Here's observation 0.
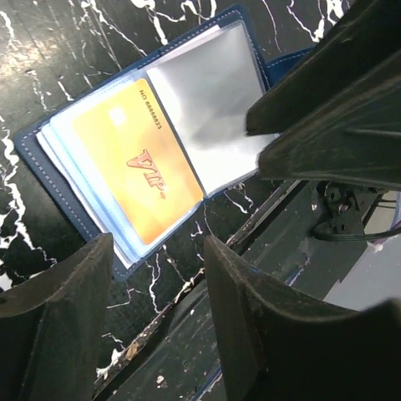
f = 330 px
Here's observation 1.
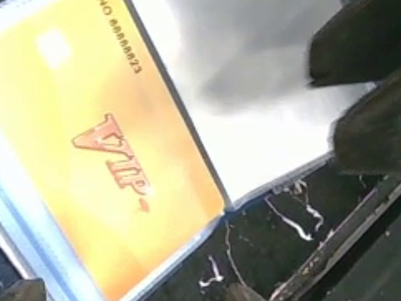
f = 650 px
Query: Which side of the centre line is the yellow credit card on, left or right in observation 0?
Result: left
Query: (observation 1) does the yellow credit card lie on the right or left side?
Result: left
